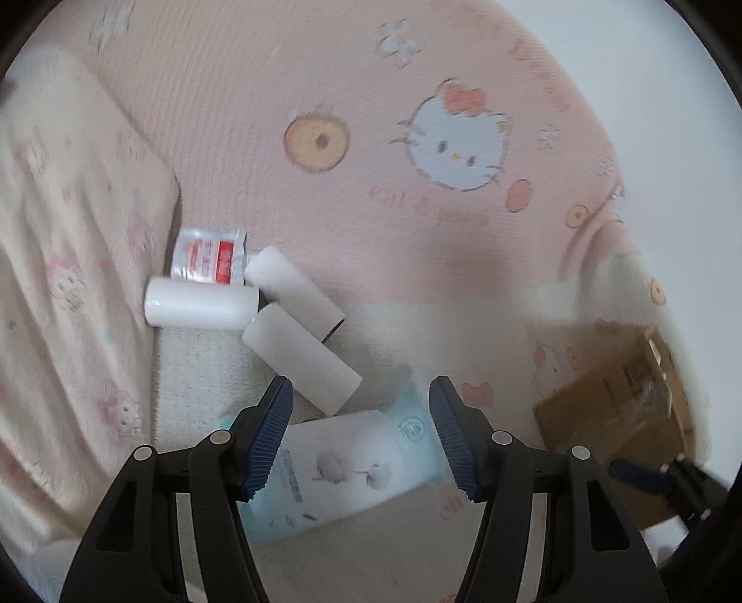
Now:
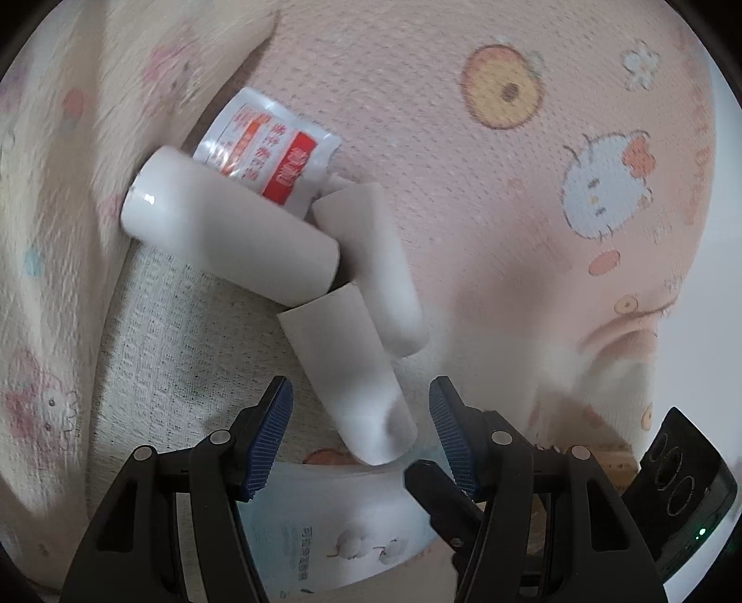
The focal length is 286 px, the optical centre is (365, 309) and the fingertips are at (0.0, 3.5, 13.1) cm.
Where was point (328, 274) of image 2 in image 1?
[254, 306]
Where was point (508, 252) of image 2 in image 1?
[412, 238]
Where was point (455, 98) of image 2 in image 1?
[292, 169]
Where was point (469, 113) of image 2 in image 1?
[307, 172]
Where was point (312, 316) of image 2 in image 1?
[254, 330]
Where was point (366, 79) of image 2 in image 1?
[239, 190]
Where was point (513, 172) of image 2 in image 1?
[367, 185]
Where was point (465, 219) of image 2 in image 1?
[355, 235]
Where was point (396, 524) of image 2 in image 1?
[372, 450]
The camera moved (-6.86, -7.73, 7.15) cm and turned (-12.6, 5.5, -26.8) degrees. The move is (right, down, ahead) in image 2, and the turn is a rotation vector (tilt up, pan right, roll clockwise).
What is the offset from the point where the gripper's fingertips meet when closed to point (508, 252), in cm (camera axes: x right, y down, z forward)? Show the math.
In image 1: (412, 238)
Lens distortion: too large to triangulate
Estimated depth ~ 26.7 cm
Right of the camera ~ 14.9 cm
Down from the camera ~ -6.0 cm
Offset = (right, down, depth) - fingertips = (14.9, -6.0, 26.7) - (0.0, 3.5, 13.1) = (14.9, -9.5, 13.6) cm
Between the fingers? no
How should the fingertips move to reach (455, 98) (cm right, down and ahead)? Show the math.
In image 1: (292, 169)
Lens distortion: too large to triangulate
Estimated depth ~ 13.9 cm
Right of the camera ~ 5.7 cm
Down from the camera ~ -13.5 cm
Offset = (right, down, depth) - fingertips = (5.7, -13.5, 13.9) - (0.0, 3.5, 13.1) = (5.7, -17.0, 0.8) cm
Between the fingers? no
